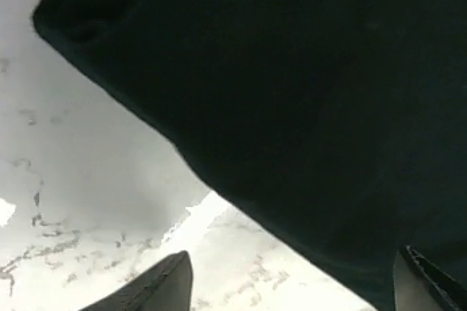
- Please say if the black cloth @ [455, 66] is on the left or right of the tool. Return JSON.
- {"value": "right"}
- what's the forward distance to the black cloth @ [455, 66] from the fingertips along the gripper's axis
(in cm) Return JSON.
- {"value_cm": 5.3}
